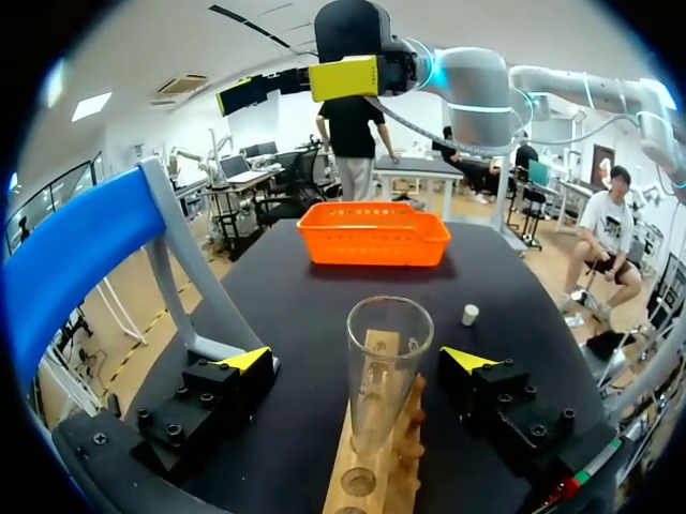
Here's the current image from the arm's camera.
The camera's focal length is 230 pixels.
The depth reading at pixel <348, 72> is 84 mm.
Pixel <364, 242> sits 416 mm from the camera.
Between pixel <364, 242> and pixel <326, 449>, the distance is 336 mm.
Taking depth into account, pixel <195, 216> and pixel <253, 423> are 4739 mm apart.
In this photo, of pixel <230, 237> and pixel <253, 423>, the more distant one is pixel <230, 237>.
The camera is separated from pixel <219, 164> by 1704 mm.
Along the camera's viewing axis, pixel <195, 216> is 3641 mm out.
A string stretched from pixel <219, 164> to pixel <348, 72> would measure 2231 mm.
